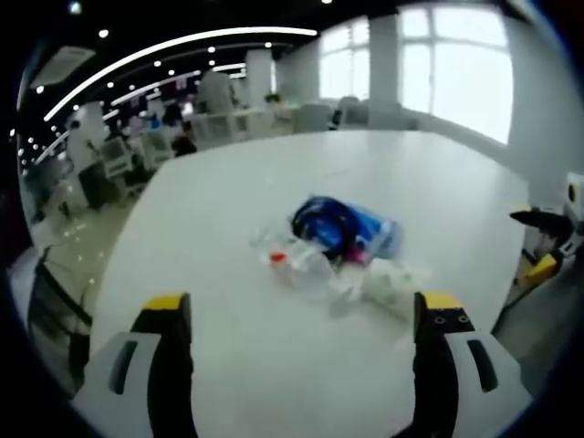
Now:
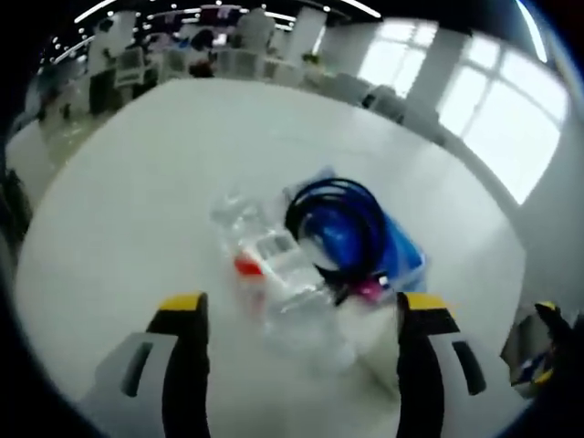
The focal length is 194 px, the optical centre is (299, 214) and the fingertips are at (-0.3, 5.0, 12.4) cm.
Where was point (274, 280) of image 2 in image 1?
[293, 257]
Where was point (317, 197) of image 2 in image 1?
[307, 214]
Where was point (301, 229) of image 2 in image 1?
[304, 235]
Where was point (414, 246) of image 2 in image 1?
[378, 219]
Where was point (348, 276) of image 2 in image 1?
[338, 250]
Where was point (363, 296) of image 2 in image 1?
[353, 259]
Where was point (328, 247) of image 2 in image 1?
[323, 240]
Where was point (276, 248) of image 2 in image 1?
[290, 244]
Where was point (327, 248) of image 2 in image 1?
[322, 240]
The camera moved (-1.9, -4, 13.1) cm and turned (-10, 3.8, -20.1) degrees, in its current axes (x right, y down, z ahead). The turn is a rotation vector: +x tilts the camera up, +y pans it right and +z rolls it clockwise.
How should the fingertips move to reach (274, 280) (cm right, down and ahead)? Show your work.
Match in image 1: (293, 257)
Lens distortion: small
With the camera's turn undone = (293, 257) rotated by (10, -3.8, 20.1) degrees = (272, 216)
Disparity in y = 216 - 280 = -64 px
Pixels from centre = 216 - 214 = 2 px
Depth = (focal length × move down - pixels from centre × move ahead) / disparity = (194 × (-4) - 2 × 13.1) / (-64) = (-776 - 26.2) / (-64) = -802.2 / (-64) = 12.5 cm
Right of the camera ≈ -1.7 cm
Down from the camera ≈ 4.4 cm
Offset = (right, down, depth) - fingertips = (-1.7, 4.4, 12.5) - (-0.3, 5.0, 12.4) = (-1.4, -0.6, 0.1) cm
Between the fingers? yes
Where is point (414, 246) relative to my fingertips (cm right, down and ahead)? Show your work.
Match in image 1: (378, 219)
Lens distortion: too large to triangulate
Estimated depth ≈ 18.0 cm
Right of the camera ≈ 12.3 cm
Down from the camera ≈ 3.5 cm
Offset = (right, down, depth) - fingertips = (12.3, 3.5, 18.0) - (-0.3, 5.0, 12.4) = (12.6, -1.5, 5.6) cm
Between the fingers? no
